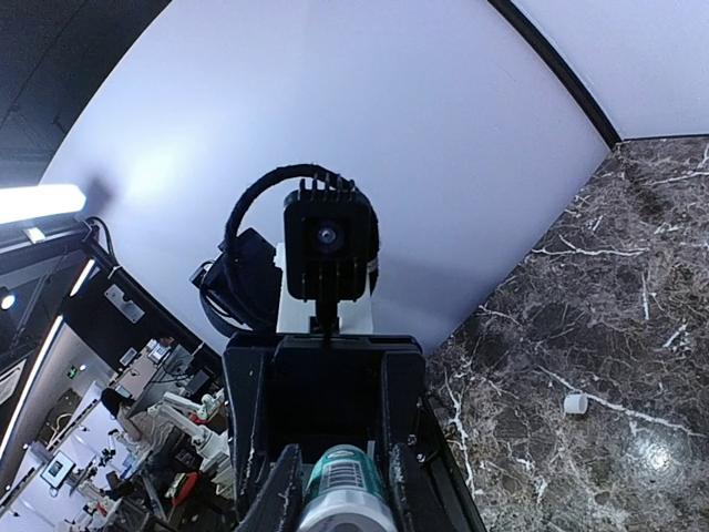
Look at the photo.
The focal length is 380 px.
Prompt: What's the camera's distance to the glue stick at 345,487? Tell me briefly.
Response: I'd estimate 7.1 cm.

Prompt: Range to pixel 379,196? Tell me briefly.
Response: 73.6 cm, roughly.

Prompt: From the camera, how far is pixel 286,408? Tell me briefly.
Response: Around 18.1 cm.

